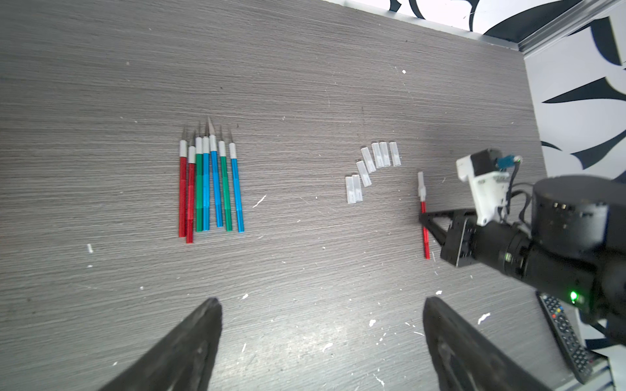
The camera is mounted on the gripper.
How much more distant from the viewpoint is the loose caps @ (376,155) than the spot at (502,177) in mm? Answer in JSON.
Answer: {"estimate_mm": 91}
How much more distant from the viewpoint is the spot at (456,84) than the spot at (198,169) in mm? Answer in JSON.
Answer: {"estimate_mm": 198}
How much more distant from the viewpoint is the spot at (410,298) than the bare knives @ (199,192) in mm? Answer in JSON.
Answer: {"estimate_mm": 80}
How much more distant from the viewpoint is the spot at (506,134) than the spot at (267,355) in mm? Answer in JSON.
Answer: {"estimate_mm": 229}
